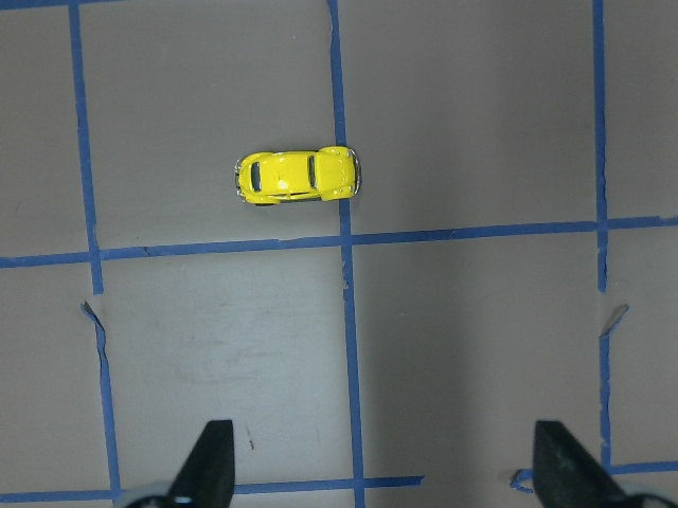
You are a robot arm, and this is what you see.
### Tell me the distance from the camera to the point at 184,239.
[A] 46.4 centimeters
[B] 21.8 centimeters
[C] 4.8 centimeters
[D] 10.2 centimeters
A

### Guess how far the point at 624,403 is from the lens.
[A] 47.1 centimeters
[B] 25.8 centimeters
[C] 157.1 centimeters
[D] 86.0 centimeters
A

### What's the distance from my viewpoint to the point at 213,167?
[A] 132.2 centimeters
[B] 77.9 centimeters
[C] 45.9 centimeters
[D] 27.1 centimeters
C

### What's the distance from my viewpoint to the point at 468,334?
[A] 32.1 centimeters
[B] 68.2 centimeters
[C] 46.8 centimeters
[D] 22.0 centimeters
C

### From where this photo was taken, how far away is the point at 362,193?
[A] 64.8 centimeters
[B] 46.0 centimeters
[C] 32.6 centimeters
[D] 23.1 centimeters
B

### dist the point at 255,195 to the point at 244,173?
2.2 centimeters

